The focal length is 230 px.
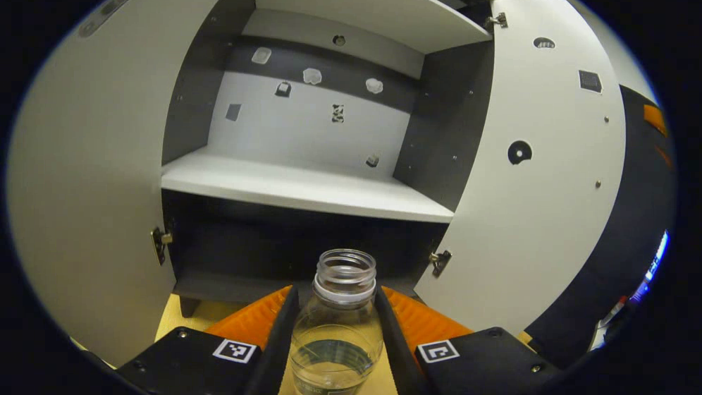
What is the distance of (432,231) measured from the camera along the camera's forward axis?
0.392 metres

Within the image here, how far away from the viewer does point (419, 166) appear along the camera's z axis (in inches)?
19.82

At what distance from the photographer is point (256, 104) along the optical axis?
1.441 feet

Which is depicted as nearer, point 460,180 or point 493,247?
point 493,247

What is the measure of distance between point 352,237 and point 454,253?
272 mm

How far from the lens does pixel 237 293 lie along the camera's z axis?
28.1cm

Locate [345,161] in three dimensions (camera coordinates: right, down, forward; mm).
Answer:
(-13, -101, 556)

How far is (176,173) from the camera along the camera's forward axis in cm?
21.7

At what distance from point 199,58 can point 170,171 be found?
198 mm

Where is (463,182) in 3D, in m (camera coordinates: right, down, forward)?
(0.201, -0.029, 0.367)

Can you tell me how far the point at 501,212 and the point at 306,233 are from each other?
1.320 ft

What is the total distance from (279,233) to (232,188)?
0.265 meters

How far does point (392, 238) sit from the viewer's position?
1.661 feet

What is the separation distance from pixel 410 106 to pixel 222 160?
0.484 meters

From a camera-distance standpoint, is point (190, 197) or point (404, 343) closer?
point (404, 343)

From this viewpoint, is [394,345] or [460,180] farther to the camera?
[460,180]

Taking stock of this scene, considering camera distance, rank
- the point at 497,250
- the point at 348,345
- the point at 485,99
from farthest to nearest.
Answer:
the point at 485,99 > the point at 497,250 > the point at 348,345

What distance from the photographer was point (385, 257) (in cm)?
48.6

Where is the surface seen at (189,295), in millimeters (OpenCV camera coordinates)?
(-236, 168, 241)

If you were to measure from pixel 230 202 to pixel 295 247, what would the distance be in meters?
0.193

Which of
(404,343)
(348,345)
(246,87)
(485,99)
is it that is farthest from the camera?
(246,87)

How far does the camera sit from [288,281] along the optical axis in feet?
1.127

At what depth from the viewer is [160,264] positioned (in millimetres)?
196
